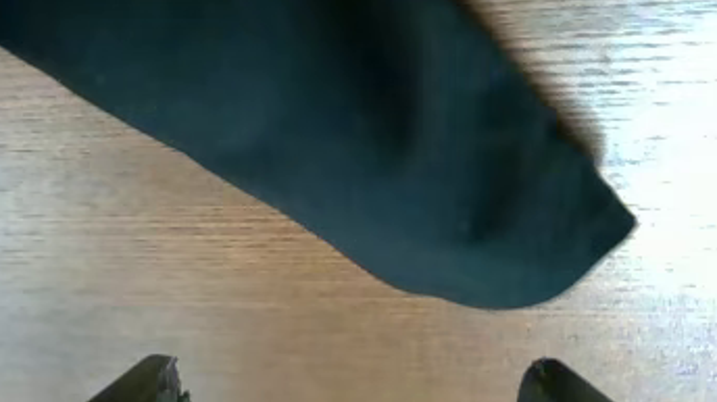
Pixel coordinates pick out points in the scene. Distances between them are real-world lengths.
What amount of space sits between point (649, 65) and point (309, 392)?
0.156 meters

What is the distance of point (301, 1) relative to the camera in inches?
5.27

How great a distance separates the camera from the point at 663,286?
0.190 m

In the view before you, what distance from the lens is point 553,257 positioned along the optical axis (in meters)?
0.176

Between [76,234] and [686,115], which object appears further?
[76,234]

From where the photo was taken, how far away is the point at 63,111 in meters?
0.166

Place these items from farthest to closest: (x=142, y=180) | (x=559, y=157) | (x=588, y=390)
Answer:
(x=142, y=180), (x=559, y=157), (x=588, y=390)

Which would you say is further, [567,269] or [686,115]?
[567,269]

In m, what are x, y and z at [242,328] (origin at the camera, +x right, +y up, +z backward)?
(-0.037, -0.040, -0.218)

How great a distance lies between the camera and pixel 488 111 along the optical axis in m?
0.151

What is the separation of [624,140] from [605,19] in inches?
1.29

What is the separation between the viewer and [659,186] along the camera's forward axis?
6.56 inches

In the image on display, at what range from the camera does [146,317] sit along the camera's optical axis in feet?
0.720

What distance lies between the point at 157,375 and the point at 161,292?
0.128 meters

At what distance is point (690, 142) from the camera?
6.18 inches

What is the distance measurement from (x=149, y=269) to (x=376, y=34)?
108 millimetres

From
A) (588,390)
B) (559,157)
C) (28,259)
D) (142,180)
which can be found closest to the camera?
(588,390)

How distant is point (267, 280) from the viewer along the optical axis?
20.2cm

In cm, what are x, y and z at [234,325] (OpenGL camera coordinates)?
(-3.9, -3.9, -21.8)

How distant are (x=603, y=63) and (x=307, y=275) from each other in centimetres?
10.1

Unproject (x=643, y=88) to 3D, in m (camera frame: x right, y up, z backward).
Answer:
(0.063, 0.025, -0.149)

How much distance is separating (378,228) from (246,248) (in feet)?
0.145

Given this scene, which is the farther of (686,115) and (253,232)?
(253,232)
